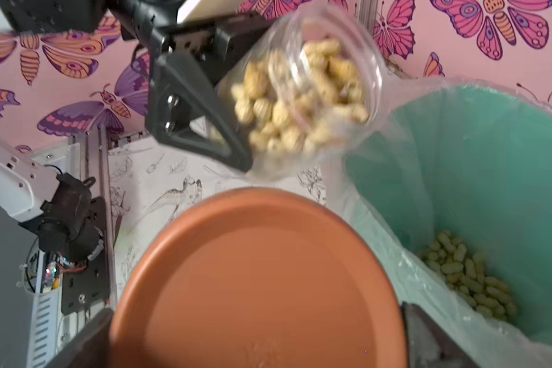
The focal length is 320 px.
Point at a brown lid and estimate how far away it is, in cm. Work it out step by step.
Pixel: (257, 330)
Endpoints: (116, 311), (399, 311)
Size in pixels = 399 - 116 = 283 px
Physical size: about 7.5 cm
Depth = focal length * physical size / size in pixels = 320 * 7.5 / 283 = 8.5 cm
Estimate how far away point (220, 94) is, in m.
0.214
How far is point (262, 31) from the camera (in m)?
0.247
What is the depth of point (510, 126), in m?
0.333
